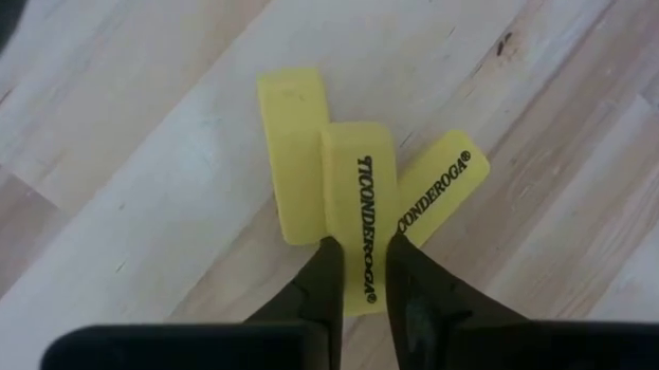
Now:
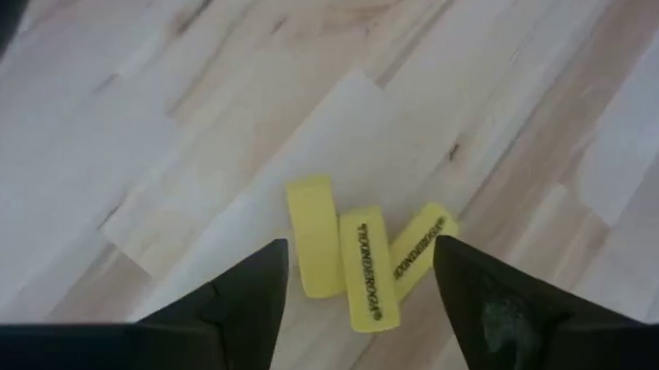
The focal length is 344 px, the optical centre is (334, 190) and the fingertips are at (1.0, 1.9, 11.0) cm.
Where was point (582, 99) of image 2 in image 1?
out of view
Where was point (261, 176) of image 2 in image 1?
[221, 62]
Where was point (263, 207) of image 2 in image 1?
[225, 110]
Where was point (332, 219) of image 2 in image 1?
[324, 126]
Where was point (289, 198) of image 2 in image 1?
[261, 95]
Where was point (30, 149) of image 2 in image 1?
out of view
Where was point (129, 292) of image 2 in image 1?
[29, 231]
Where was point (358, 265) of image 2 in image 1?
[355, 217]
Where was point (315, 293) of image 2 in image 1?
[295, 239]
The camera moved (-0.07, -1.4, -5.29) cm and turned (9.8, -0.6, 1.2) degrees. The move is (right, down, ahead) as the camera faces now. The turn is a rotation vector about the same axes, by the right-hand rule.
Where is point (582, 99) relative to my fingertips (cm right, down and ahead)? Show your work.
Same point in image 1: out of view, so can't triangulate
Estimated depth: about 20.7 cm
Right of the camera: about 15.1 cm
Down from the camera: about -5.5 cm
Offset = (right, down, depth) - fingertips = (15.1, -5.5, 20.7) - (1.0, 1.9, 11.0) = (14.1, -7.4, 9.7) cm
Between the fingers? no
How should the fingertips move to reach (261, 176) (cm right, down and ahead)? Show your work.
Same point in image 1: (221, 62)
Lens distortion: small
Without the rotation = (221, 62) rotated by (-9.8, 0.6, -1.2) degrees = (228, 128)
Disparity in y = 128 - 176 = -48 px
Pixels from centre = 128 - 190 = -62 px
Depth = (focal length * move down - pixels from centre * move ahead) / disparity = (344 * (-1.4) - (-62) * (-5.29)) / (-48) = (-481.6 - 327.98) / (-48) = -809.58 / (-48) = 16.9 cm
Right of the camera = (x - centre x) * depth / focal length = (261 - 334) * 16.9 / 344 = -3.6 cm
Down from the camera = (y - centre y) * depth / focal length = (176 - 190) * 16.9 / 344 = -0.7 cm
Offset = (right, down, depth) - fingertips = (-3.6, -0.7, 16.9) - (1.0, 1.9, 11.0) = (-4.6, -2.6, 5.9) cm
Between the fingers? no
